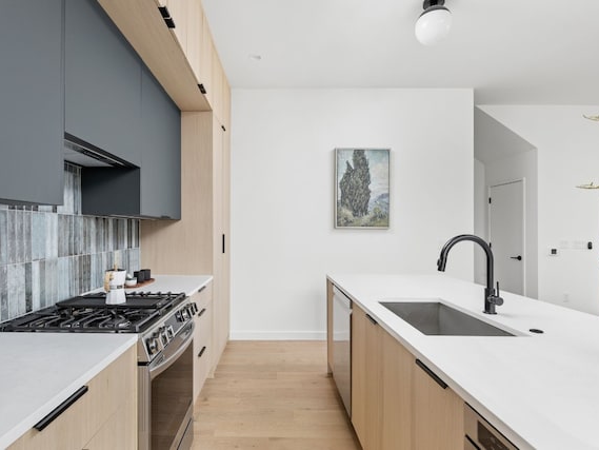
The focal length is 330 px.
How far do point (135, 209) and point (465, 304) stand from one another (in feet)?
6.06

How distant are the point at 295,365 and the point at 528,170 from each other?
406cm

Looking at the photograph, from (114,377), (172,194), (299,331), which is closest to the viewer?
(114,377)

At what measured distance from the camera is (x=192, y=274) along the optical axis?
271cm

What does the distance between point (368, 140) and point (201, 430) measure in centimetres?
317

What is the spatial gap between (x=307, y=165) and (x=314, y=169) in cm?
8

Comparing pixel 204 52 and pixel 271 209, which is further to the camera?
pixel 271 209

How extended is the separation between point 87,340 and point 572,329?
1.69 meters

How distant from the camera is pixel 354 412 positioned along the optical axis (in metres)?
1.87

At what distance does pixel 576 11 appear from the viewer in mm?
2568

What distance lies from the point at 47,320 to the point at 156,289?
0.82m

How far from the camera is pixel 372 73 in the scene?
3.46 meters

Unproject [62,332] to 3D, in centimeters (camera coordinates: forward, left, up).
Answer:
(117, 86, -39)

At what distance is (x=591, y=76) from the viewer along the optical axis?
3.68m

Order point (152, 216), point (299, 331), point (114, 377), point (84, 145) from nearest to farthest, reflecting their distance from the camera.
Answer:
point (114, 377) < point (84, 145) < point (152, 216) < point (299, 331)

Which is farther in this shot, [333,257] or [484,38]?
[333,257]

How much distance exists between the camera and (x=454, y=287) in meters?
2.18

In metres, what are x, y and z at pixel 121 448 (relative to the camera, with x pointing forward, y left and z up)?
(1.09, 0.59, -0.74)

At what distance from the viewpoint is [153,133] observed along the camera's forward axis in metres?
2.10

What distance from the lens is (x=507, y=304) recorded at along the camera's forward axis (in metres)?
1.65

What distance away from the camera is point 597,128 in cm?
455

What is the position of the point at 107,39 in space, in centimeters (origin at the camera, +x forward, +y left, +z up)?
(148, 87, 84)
